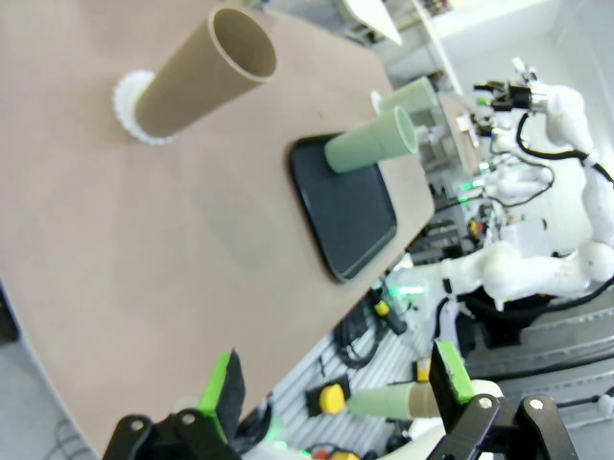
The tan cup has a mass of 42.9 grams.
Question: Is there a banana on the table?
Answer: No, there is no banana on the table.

Question: the depth at the tan cup at pixel (197, 72)? Tell me briefly.
Answer: 275 millimeters from the camera.

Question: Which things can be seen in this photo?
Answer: Table, tan cup, pale green cups, white coaster, black tray, gripper fingers, white robot arms, cables

Question: What's the camera depth reading for pixel (282, 129)? Tell me briefly.
Answer: Estimated at 629 millimeters.

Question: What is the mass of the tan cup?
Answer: The tan cup has a mass of 42.9 grams.

Question: Tell me how far into the scene the tray at pixel (345, 205) sits, measured from the camera. Tell me briefly.
Answer: The camera is 673 millimeters from the tray at pixel (345, 205).

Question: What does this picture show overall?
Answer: A tilted view from a robot gripper shows a tabletop with cups and a black tray, with white robot arms and lab equipment beyond it.

